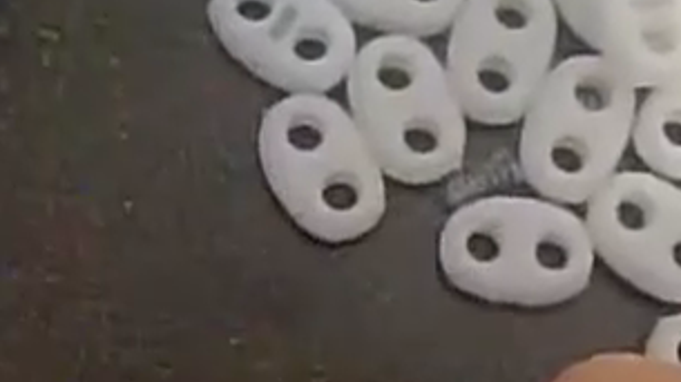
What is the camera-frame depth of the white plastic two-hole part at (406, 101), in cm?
22.9
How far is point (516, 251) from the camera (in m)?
0.23
